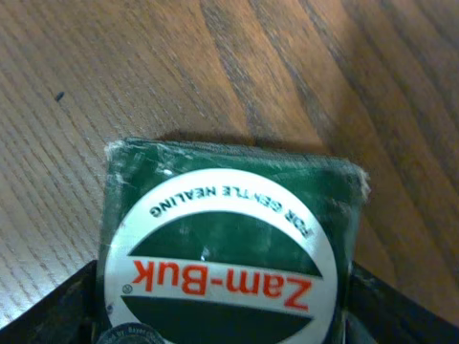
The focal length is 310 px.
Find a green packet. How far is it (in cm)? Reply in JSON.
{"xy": [230, 224], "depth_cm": 7.3}
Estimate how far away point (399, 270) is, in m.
0.10
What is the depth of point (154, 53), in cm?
9.7
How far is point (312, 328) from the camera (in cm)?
7.3
